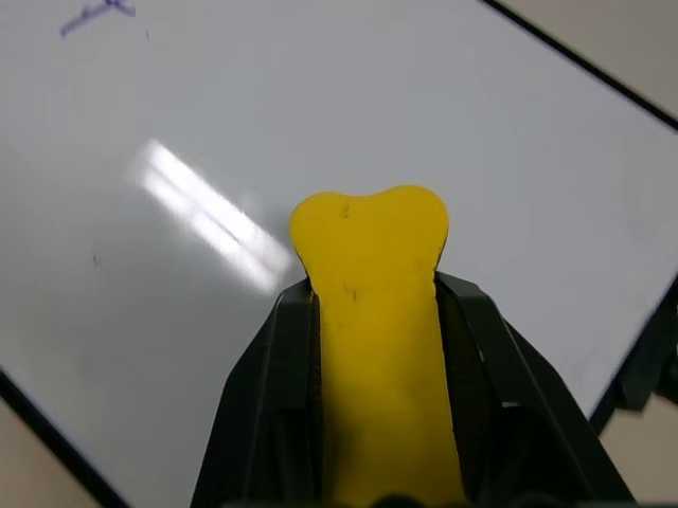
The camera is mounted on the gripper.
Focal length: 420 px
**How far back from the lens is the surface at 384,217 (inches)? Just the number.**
3.8

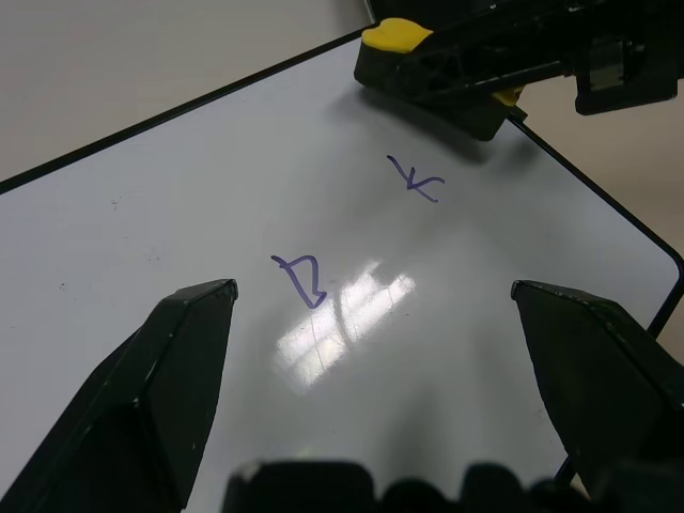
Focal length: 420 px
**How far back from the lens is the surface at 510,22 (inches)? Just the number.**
5.2

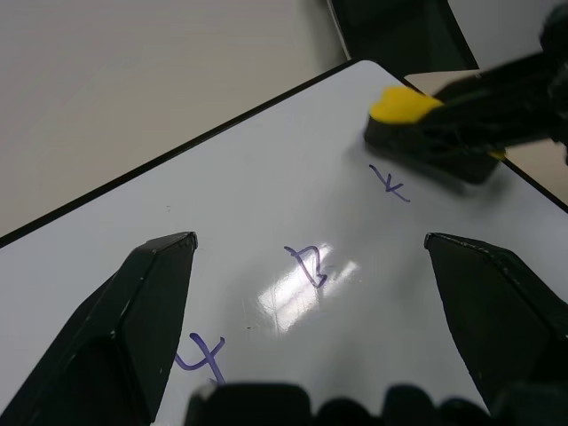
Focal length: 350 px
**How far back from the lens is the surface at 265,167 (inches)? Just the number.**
7.4

